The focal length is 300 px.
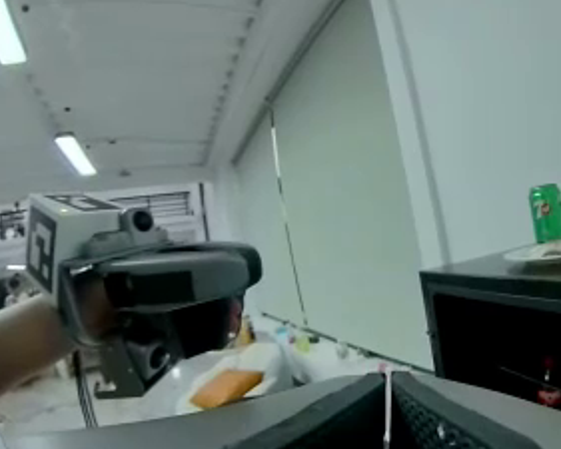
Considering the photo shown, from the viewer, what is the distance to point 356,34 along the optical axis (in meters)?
1.377

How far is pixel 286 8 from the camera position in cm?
169.6

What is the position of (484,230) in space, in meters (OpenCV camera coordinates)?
(0.521, 0.014, 0.660)

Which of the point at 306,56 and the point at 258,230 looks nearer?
the point at 306,56

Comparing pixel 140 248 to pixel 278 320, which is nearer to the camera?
pixel 140 248

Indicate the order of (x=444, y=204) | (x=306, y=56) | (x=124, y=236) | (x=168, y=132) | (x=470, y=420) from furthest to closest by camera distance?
1. (x=168, y=132)
2. (x=306, y=56)
3. (x=444, y=204)
4. (x=124, y=236)
5. (x=470, y=420)

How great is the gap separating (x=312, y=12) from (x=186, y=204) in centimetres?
428.8

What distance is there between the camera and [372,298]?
4.924 ft

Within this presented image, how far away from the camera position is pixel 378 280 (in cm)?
142.3

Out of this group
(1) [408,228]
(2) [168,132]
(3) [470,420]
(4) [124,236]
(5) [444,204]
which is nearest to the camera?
(3) [470,420]

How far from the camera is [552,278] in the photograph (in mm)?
198

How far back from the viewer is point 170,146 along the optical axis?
13.381 feet

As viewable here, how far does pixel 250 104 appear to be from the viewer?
2.875 meters

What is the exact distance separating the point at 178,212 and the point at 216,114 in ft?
8.081

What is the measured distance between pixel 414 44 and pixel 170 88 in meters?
2.616

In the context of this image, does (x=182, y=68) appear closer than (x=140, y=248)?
No

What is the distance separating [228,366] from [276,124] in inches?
75.94

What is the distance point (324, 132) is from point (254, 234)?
6.470ft

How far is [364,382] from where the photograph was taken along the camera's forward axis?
0.096 m

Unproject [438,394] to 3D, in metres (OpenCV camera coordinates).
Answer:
(0.048, 0.057, 0.081)

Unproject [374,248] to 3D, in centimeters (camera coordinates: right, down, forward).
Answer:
(44.9, 11.8, 141.9)

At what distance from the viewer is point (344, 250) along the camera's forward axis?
1708mm

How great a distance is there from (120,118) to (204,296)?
11.937 ft
